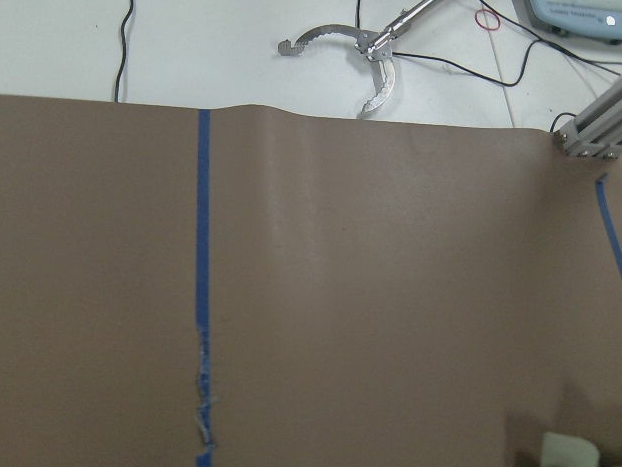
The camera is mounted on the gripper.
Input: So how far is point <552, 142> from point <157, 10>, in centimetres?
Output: ~50.5 centimetres
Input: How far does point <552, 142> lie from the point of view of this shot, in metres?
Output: Approximately 0.484 metres.
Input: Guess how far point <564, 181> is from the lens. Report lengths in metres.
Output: The depth is 0.466 metres.
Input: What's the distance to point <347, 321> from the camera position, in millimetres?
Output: Somewhere near 376 millimetres.
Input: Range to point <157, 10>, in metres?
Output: I'd estimate 0.604 metres.
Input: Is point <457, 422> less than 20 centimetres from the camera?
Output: no
